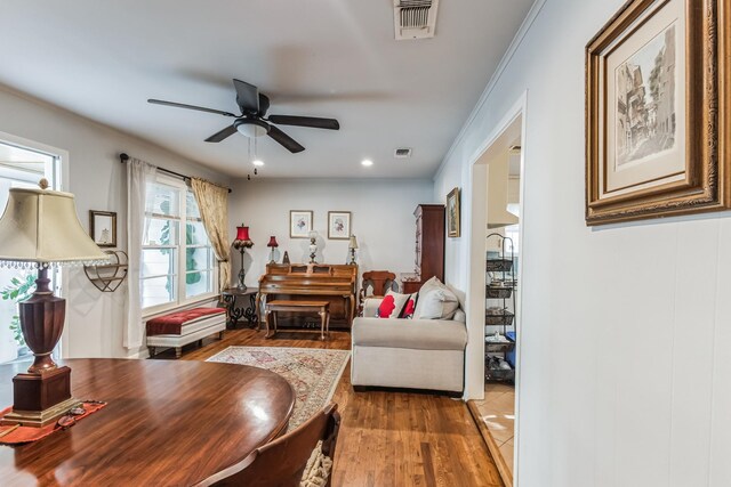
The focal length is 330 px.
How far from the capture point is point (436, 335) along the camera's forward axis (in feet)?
9.30

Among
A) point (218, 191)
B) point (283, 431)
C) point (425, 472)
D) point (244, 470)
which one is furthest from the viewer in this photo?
point (218, 191)

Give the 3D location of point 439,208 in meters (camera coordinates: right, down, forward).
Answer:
(0.94, -0.45, 4.21)

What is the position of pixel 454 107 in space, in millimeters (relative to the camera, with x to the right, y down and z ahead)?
(716, -1099, 2672)

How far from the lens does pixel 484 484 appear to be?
6.13 ft

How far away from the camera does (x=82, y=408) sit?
109cm

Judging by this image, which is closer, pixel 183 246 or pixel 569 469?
pixel 569 469

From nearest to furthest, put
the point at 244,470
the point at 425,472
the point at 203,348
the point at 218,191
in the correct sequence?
the point at 244,470, the point at 425,472, the point at 203,348, the point at 218,191

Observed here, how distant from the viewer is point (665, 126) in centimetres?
77

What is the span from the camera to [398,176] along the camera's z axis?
17.5ft

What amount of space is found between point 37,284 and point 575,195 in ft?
6.12

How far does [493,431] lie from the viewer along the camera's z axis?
7.73 feet

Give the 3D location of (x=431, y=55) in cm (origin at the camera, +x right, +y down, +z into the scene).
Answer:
(38, -110, 194)

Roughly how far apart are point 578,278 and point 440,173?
3786 mm

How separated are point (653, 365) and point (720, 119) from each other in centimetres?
58

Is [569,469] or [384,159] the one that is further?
[384,159]

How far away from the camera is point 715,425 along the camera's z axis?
0.67m

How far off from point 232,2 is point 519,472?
8.76ft

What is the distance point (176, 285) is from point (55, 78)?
281cm

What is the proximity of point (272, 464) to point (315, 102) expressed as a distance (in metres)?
2.53

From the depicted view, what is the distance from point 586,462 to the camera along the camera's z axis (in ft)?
3.59

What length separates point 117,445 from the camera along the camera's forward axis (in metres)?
0.91

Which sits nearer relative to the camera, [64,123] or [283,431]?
[283,431]
